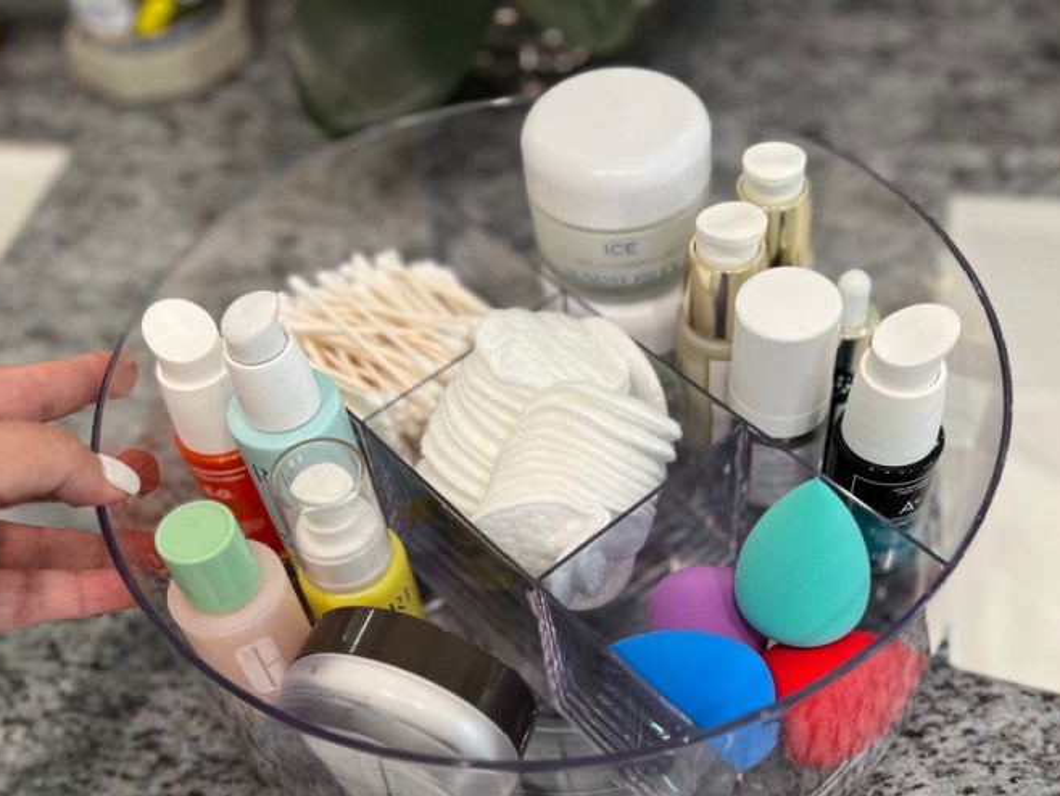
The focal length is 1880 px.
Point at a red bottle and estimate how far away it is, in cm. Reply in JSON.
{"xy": [205, 411], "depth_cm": 60.0}
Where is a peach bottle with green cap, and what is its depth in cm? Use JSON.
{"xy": [231, 597], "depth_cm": 56.7}
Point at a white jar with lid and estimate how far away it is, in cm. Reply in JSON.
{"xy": [619, 184], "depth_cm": 61.9}
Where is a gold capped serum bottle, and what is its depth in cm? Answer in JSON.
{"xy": [717, 289], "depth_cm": 61.0}
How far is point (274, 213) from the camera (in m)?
0.81
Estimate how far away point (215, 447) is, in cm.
61.0
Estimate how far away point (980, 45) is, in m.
0.83
